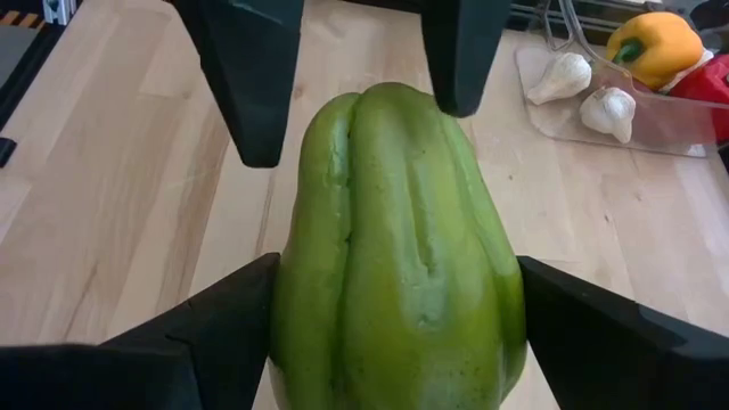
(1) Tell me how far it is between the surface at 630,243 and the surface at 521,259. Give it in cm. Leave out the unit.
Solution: 32.4
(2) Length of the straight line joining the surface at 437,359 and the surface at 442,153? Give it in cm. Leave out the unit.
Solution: 4.7
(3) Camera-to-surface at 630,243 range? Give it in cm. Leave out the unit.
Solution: 35.4
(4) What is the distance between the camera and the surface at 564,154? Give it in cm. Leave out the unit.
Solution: 39.2
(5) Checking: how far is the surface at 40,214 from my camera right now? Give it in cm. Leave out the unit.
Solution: 28.5
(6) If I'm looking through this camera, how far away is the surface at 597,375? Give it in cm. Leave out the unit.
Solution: 7.2
